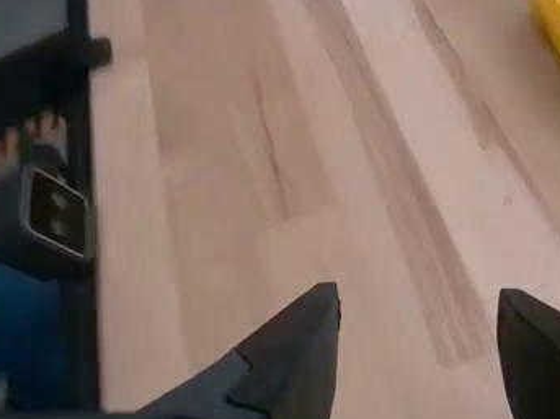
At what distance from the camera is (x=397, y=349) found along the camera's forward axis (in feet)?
0.74

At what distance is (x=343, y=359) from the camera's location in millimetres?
234

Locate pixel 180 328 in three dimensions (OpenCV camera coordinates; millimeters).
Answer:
(-48, 59, 274)

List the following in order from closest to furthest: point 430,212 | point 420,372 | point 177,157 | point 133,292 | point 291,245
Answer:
1. point 420,372
2. point 430,212
3. point 291,245
4. point 133,292
5. point 177,157

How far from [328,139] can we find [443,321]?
0.12 metres

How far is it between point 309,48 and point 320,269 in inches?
6.08

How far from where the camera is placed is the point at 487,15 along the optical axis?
300mm

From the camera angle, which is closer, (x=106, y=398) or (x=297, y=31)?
(x=106, y=398)

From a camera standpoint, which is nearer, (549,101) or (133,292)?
(549,101)

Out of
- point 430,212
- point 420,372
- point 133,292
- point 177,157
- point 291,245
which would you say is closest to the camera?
point 420,372

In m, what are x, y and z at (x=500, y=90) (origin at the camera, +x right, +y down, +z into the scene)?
(0.119, -0.065, 0.272)

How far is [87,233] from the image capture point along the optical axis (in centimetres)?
31.2

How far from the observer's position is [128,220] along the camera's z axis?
0.32 metres

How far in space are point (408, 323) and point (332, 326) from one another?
152mm

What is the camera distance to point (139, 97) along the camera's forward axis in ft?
1.23

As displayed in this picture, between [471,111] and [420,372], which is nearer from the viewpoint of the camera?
[420,372]

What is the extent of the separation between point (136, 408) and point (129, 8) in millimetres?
304

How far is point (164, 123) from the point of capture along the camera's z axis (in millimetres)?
354

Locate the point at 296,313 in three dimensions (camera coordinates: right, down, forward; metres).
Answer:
(0.003, 0.017, 0.089)

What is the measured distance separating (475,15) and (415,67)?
51 millimetres

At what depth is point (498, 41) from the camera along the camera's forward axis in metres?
0.29

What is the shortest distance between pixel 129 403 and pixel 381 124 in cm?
18.9

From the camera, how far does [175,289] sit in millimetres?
287
